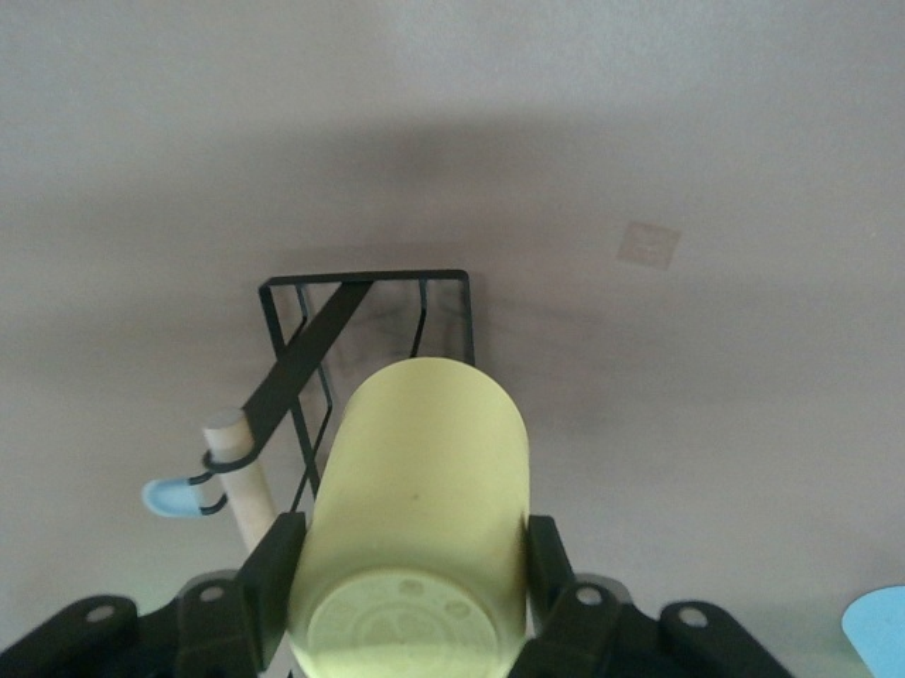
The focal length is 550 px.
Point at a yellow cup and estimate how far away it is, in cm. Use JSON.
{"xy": [410, 582], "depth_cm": 11.9}
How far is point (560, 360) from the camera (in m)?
0.344
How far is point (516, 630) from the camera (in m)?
0.126
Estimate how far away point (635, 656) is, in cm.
10.2
